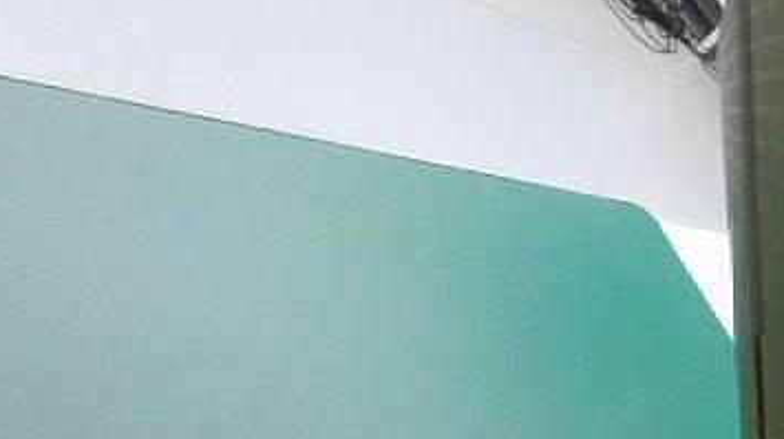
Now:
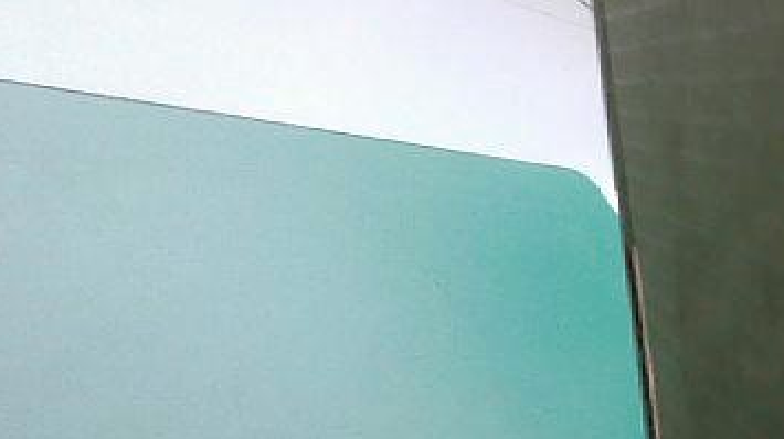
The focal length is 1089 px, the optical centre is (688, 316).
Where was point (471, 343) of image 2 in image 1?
[533, 367]
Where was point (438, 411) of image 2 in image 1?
[501, 431]
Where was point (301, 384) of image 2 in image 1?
[375, 399]
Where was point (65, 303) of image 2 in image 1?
[164, 312]
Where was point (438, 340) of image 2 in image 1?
[502, 363]
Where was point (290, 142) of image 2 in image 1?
[371, 167]
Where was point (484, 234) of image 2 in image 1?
[548, 263]
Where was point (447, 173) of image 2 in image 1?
[514, 202]
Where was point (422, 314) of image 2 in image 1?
[488, 337]
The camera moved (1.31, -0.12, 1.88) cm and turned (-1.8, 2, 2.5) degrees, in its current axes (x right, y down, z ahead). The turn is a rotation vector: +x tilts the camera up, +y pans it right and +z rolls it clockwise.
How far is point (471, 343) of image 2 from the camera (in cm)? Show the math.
In image 1: (533, 367)
Lens distortion: small
Corrected for the turn = (533, 367) rotated by (1.8, -2, -2.5) degrees = (496, 341)
Shift in x = 496 − 471 = 25 px
Pixels from centre = 496 − 688 = -192 px
Depth = (focal length × move right − pixels from centre × move ahead) ÷ shift = (1089 × 1.31 − (-192) × 1.88) ÷ 25 = (1426.59 − (-360.96)) ÷ 25 = 1787.55 ÷ 25 = 71.5 cm
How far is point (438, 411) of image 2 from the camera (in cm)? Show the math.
In image 1: (501, 431)
Lens distortion: small
Corrected for the turn = (501, 431) rotated by (1.8, -2, -2.5) degrees = (467, 406)
Shift in x = 467 − 438 = 29 px
Pixels from centre = 467 − 688 = -221 px
Depth = (focal length × move right − pixels from centre × move ahead) ÷ shift = (1089 × 1.31 − (-221) × 1.88) ÷ 29 = (1426.59 − (-415.48)) ÷ 29 = 1842.07 ÷ 29 = 63.5 cm
